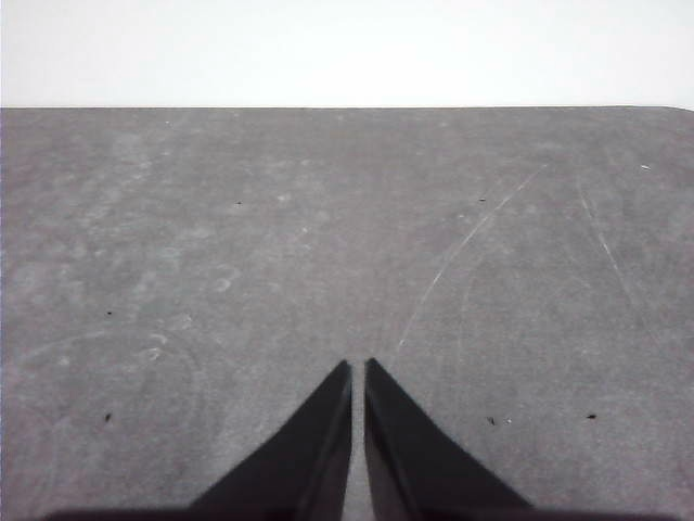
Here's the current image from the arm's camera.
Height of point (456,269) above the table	0 in
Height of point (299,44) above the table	3 in
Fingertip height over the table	5 in
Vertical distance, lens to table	8 in
